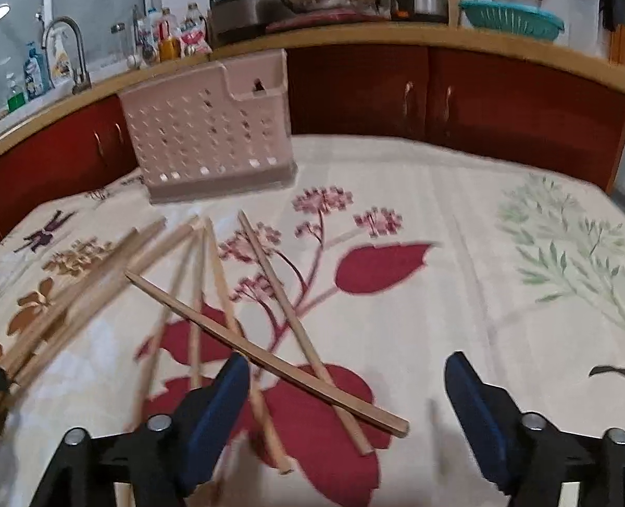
The distance from the camera to point [384, 145] is 468 mm.
The estimated depth of point [516, 295] from the camera is 187 mm.
Between point [95, 153] and point [580, 226], the greater distance from the camera belongs to point [95, 153].
Measured from the camera, point [501, 416] is 69 mm away.
Weighing point [126, 375] against point [452, 498] for camera distance, the nearer is point [452, 498].
The straight-line distance between point [384, 145] and point [501, 416] is 456 mm.
